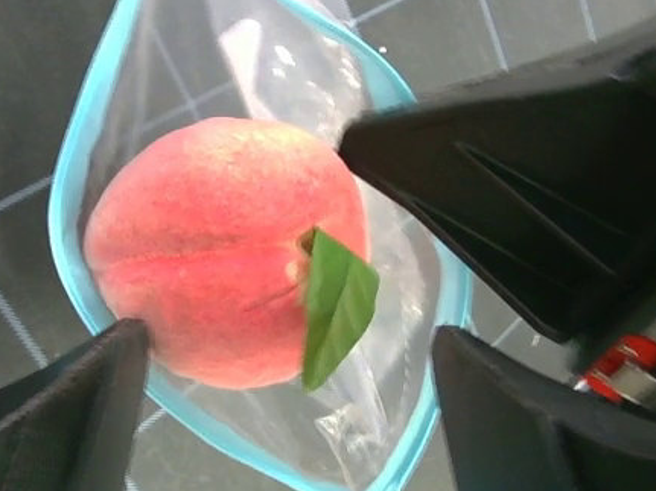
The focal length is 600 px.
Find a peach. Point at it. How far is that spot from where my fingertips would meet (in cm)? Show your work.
Where the fingertips would meet: at (289, 339), depth ≈ 14.9 cm
Peach: at (195, 254), depth ≈ 14.1 cm
Ahead = object depth - fingertip depth = 14.1 - 14.9 = -0.8 cm
Right of the fingertips ≈ -2.2 cm
Down from the fingertips ≈ -2.1 cm
Straight-line distance = sqrt(ahead^2 + right^2 + down^2) = sqrt((-0.8)^2 + (-2.2)^2 + (-2.1)^2) = 3.1 cm
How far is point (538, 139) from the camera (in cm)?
13.3
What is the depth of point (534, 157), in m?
0.135
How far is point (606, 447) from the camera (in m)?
0.070
